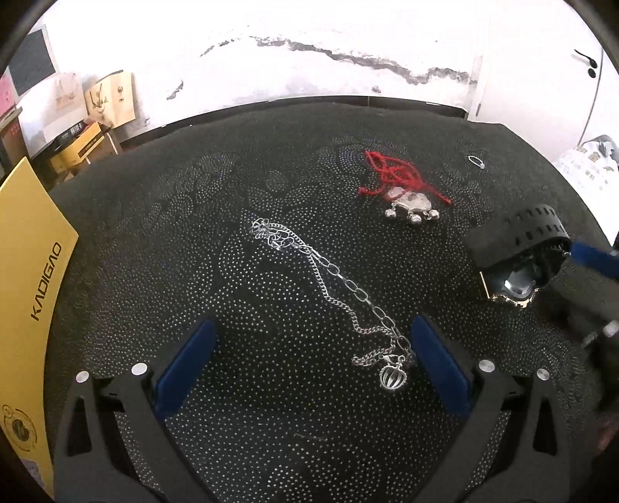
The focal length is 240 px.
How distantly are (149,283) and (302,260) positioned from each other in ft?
0.33

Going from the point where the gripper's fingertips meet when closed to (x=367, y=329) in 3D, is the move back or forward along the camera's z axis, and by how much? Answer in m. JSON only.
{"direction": "back", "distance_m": 0.020}

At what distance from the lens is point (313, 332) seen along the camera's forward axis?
111 mm

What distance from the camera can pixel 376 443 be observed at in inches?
3.04

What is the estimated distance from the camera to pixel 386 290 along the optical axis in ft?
0.40

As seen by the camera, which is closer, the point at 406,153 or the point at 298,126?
the point at 406,153

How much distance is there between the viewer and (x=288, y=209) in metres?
0.16

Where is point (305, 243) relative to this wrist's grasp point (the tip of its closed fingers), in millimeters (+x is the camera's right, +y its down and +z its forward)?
(-3, -39, 11)

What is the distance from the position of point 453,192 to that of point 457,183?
0.02 metres

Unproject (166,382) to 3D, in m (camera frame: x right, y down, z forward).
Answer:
(-0.049, 0.045, 0.061)

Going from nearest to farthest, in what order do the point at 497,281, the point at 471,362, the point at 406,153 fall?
1. the point at 471,362
2. the point at 497,281
3. the point at 406,153

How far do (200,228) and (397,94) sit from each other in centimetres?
161.1

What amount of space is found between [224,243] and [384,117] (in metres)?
0.25

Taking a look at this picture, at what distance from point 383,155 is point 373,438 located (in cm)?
21.4

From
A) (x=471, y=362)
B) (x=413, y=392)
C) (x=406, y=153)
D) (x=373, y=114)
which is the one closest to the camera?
(x=471, y=362)

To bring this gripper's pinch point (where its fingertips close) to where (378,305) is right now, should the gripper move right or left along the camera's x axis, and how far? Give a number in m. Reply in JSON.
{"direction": "right", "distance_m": 0.036}

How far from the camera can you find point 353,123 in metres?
0.24

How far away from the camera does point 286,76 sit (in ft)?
3.58

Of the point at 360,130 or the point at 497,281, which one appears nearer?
the point at 497,281

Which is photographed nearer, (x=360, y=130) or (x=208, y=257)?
(x=208, y=257)

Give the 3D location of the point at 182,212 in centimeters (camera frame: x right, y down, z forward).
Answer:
(-9.8, -3.0, 16.3)

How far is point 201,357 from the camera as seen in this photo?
91 millimetres

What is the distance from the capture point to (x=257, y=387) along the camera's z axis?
0.10m

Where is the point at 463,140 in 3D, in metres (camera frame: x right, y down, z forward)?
(0.198, -0.143, 0.236)

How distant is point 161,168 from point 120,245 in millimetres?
103

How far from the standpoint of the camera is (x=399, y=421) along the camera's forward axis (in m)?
0.08

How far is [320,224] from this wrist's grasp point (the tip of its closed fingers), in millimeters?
56
